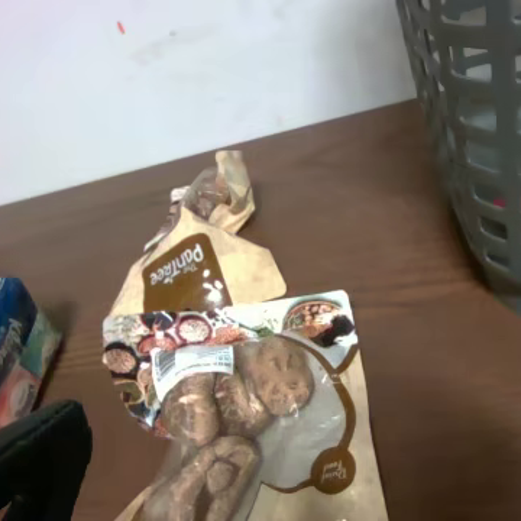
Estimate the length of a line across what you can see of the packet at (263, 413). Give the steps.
True span ~ 12.5 cm
Edge pixels: (144, 424), (366, 404)
Span in the image = sqrt((366 - 144)**2 + (424 - 404)**2) = 223 px
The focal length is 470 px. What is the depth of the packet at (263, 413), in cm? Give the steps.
Distance from the camera = focal length * true span / span in the image = 470 * 12.5 / 223 = 26.3 cm
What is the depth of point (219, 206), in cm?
43.7
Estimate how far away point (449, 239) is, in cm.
37.2
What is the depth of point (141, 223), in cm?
52.3
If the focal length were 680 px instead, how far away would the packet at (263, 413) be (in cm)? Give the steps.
Distance from the camera = focal length * true span / span in the image = 680 * 12.5 / 223 = 38.1 cm
